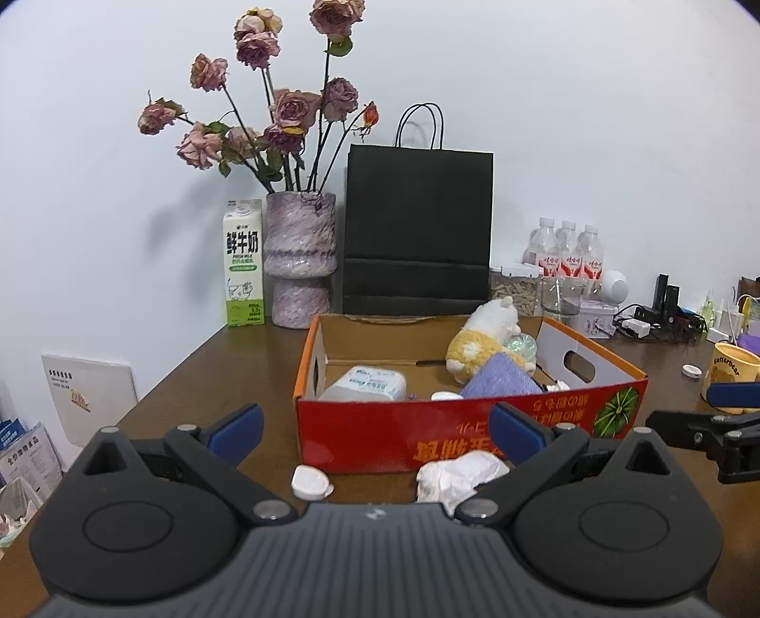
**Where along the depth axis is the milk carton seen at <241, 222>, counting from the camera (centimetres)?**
58.7

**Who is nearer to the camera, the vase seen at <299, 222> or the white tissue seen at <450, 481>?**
white tissue

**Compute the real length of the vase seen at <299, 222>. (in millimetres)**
237

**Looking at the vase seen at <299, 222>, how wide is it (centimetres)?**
12.8

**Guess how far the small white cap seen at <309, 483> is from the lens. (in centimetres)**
23.3

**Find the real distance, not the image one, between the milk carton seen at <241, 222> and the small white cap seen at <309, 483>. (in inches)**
19.6

